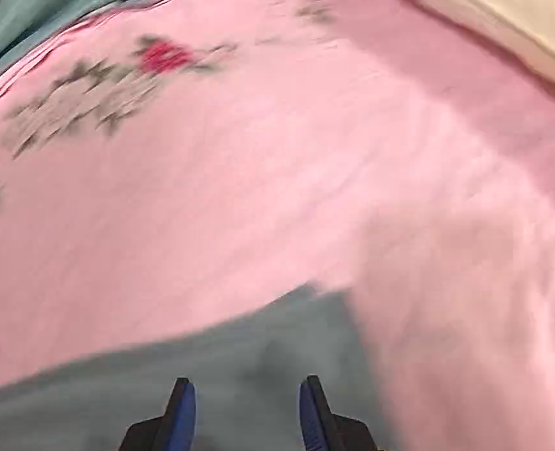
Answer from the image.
Depth estimate for the spot at pixel (80,359), please. Roughly is fine.
Its depth is about 209 mm.
Depth estimate for the spot at pixel (552,108), please. Roughly is fine.
Its depth is about 294 mm.
Depth estimate for the spot at pixel (297,243), please. Roughly is fine.
Its depth is about 237 mm.
Depth estimate for the spot at pixel (215,155), please. Roughly is fine.
Its depth is about 302 mm.
